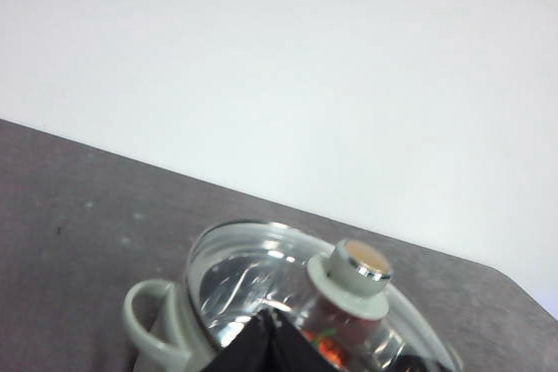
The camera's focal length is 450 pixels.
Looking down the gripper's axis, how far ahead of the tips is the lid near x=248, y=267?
26.4 centimeters

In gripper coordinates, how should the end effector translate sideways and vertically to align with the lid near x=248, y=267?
left 1.9 centimeters; down 10.4 centimeters

